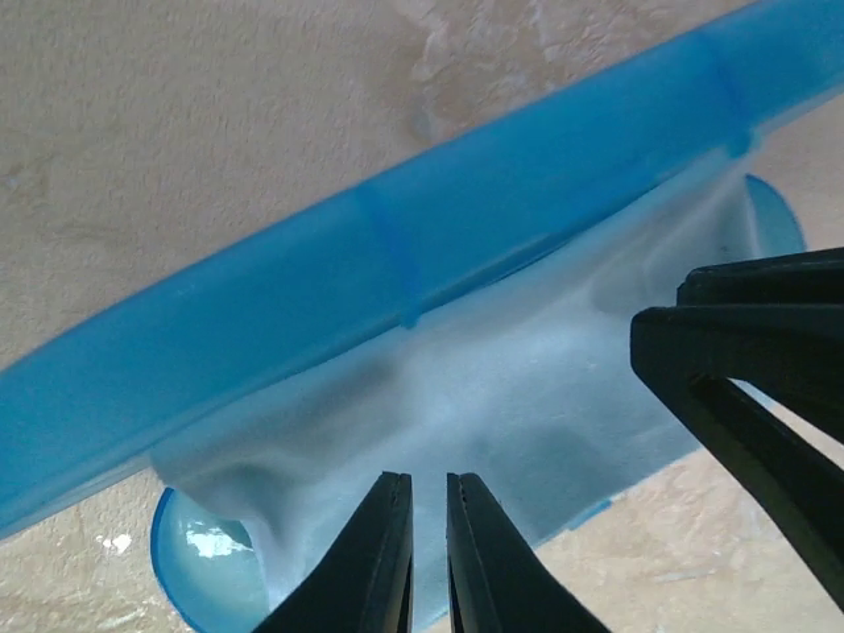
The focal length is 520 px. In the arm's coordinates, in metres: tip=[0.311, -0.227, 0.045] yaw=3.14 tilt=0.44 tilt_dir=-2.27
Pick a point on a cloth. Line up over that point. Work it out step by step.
Cloth: pixel (526, 396)
Going straight down, the gripper lands at: (402, 457)
Offset right in the image: about 0.030 m
Offset up in the image: about 0.011 m
Image right, in the arm's axes = (cos(yaw), sin(yaw)) = (cos(3.14), sin(3.14)) = (-1.000, 0.002)
Image up, in the arm's axes = (-sin(yaw), cos(yaw)) = (-0.002, -1.000)
Move = offset right * image right + offset up * image up = 0.030 * (-1.000, 0.002) + 0.011 * (-0.002, -1.000) = (-0.030, -0.011) m
Target = tip + move = (0.311, -0.227) + (-0.030, -0.011) = (0.281, -0.238) m
Distance to move = sqrt((-0.030)^2 + (-0.011)^2) = 0.032 m
Lined up to begin with (within 0.02 m)? 0.032 >= 0.02, so no
